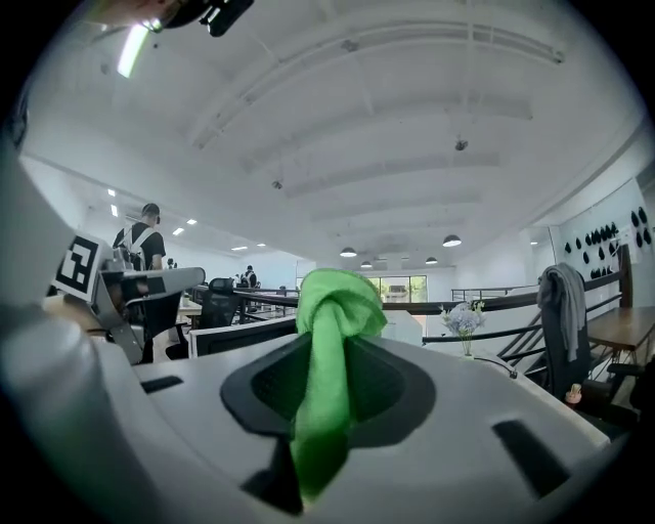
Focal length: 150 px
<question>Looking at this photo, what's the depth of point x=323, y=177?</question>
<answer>The depth is 3.55 meters.</answer>
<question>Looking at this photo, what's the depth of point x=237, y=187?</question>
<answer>The depth is 3.39 meters.</answer>
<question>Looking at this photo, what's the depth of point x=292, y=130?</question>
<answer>The depth is 2.22 meters.</answer>
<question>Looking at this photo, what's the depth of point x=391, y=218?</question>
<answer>The depth is 4.92 meters.</answer>
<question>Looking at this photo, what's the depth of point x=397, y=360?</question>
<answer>The depth is 0.06 meters.</answer>
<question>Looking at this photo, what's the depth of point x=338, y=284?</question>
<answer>The depth is 0.11 meters.</answer>
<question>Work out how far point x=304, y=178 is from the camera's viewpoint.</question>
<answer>Estimated at 3.55 meters.</answer>
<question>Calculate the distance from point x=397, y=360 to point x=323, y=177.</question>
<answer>I get 4.05 meters.</answer>
